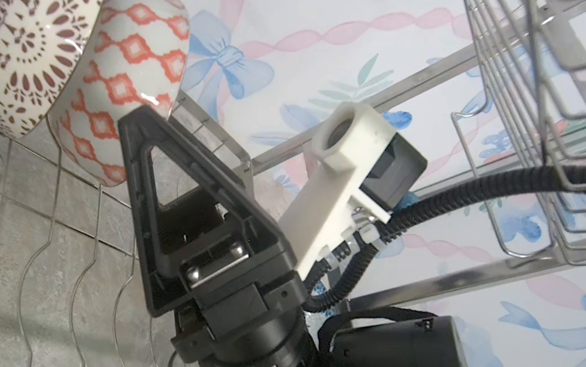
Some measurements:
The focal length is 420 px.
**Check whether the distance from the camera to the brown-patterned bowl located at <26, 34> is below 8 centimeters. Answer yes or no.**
No.

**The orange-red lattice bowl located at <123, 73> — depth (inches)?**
7 inches.

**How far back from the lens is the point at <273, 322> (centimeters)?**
19 centimeters.

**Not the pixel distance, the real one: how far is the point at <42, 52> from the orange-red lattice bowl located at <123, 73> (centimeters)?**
4 centimeters.

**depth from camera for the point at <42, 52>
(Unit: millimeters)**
167 millimeters.

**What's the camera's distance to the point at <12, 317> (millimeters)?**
225 millimeters.

